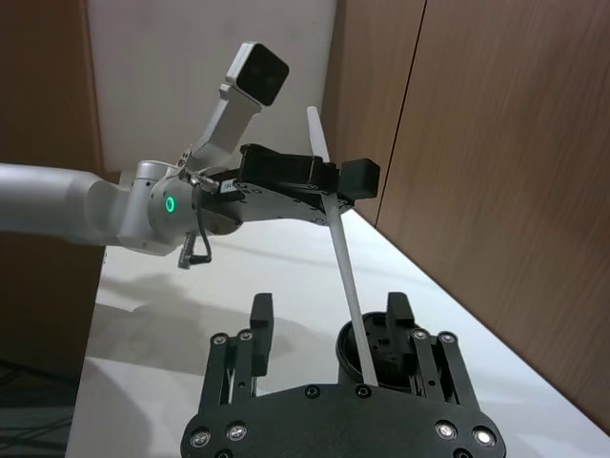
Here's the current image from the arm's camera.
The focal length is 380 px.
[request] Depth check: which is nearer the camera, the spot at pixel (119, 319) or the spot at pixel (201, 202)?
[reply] spot at pixel (201, 202)
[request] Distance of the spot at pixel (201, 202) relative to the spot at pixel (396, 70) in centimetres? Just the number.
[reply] 55.0
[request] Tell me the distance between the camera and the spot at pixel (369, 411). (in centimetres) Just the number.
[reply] 11.4
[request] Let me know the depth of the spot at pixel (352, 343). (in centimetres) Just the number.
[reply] 32.6
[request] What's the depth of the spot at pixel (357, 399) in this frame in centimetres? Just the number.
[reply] 11.8
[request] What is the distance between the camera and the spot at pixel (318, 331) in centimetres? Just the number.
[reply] 48.1
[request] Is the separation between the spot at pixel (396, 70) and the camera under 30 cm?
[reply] No
